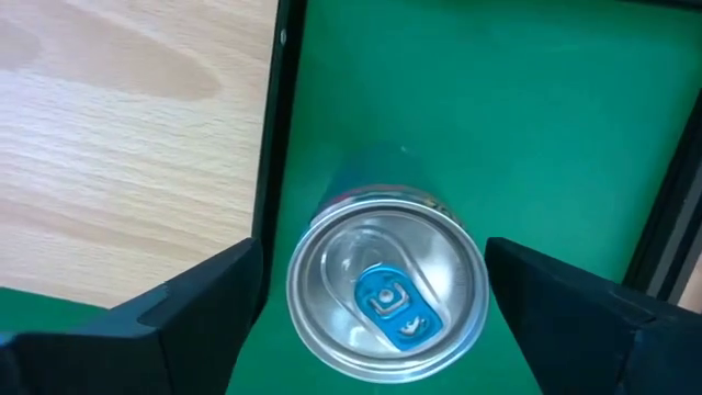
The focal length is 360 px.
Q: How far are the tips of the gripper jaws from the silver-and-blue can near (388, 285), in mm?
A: 22 millimetres
